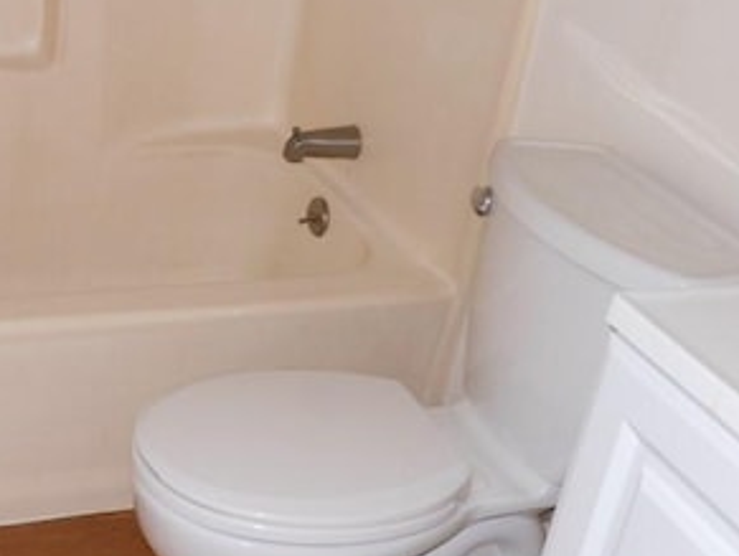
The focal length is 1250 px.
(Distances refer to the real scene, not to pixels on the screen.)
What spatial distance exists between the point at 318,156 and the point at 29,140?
0.60 meters

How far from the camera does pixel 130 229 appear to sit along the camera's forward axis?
256cm

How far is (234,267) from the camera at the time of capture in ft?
8.50

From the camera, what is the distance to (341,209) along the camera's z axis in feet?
7.64

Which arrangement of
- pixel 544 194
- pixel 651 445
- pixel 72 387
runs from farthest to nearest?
pixel 72 387
pixel 544 194
pixel 651 445

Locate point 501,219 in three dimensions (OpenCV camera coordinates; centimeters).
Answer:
(16, -7, 164)

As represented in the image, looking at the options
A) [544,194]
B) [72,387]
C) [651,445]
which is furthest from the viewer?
[72,387]

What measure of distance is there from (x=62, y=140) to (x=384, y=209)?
69cm

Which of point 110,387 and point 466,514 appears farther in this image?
point 110,387

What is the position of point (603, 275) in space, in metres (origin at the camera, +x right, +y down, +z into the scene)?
(0.26, 0.00, 1.47)

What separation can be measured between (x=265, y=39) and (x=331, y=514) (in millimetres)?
1420

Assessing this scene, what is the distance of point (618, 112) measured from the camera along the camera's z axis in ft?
5.76

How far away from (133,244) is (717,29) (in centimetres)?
134

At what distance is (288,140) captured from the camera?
2406 mm

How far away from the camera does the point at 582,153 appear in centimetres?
171

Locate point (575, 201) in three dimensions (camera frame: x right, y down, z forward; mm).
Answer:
(243, -89, 1561)

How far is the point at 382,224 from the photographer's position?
2.24 m

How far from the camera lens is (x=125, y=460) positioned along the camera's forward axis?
201 centimetres

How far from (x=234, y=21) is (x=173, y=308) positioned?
0.88 metres

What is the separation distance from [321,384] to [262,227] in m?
0.90

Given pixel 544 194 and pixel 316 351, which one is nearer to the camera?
pixel 544 194

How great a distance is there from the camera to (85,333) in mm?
1858

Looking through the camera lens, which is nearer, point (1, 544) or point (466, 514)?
point (466, 514)
